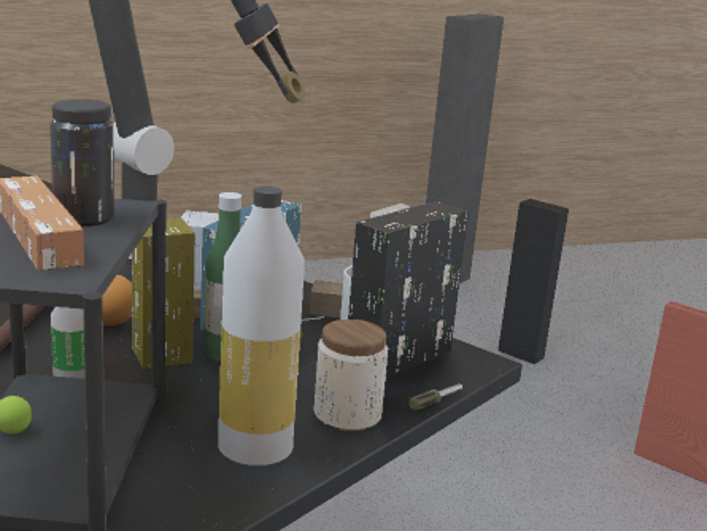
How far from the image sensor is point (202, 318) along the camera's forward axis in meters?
1.363

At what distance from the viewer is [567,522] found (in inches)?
92.60

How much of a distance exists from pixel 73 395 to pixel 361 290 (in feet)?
1.291

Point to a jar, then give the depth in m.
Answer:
(350,374), 1.106 m

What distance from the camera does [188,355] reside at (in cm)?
126.1

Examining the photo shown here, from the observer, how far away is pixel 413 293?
126.2 cm

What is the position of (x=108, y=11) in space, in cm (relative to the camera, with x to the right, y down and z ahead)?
(-38.8, -40.2, 144.5)

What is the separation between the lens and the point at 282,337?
100.3 centimetres

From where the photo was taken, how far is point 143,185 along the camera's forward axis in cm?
159.0

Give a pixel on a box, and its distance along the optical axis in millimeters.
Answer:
(409, 280), 1245 millimeters

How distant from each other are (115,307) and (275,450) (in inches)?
15.65

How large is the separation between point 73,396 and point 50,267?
1.033 feet

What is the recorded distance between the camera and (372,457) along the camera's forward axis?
109.8cm

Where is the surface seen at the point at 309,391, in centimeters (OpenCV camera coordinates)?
(-5.9, 16.6, 122.2)

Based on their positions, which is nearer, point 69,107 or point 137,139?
point 69,107

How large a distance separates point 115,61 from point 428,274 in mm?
633

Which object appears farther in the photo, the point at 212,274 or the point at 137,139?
the point at 137,139

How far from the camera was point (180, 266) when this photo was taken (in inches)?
47.62

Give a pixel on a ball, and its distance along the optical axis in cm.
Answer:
(11, 415), 101.3 cm
